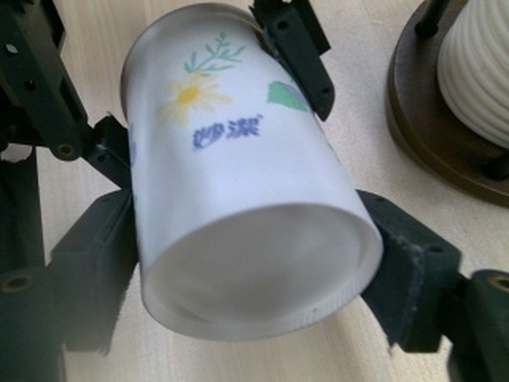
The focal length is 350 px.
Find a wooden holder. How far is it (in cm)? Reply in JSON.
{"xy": [428, 131], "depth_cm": 13.4}
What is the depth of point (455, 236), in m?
0.134
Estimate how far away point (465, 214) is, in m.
0.135
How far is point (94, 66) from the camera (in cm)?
20.0
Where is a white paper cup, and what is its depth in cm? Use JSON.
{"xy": [261, 244], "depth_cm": 6.1}
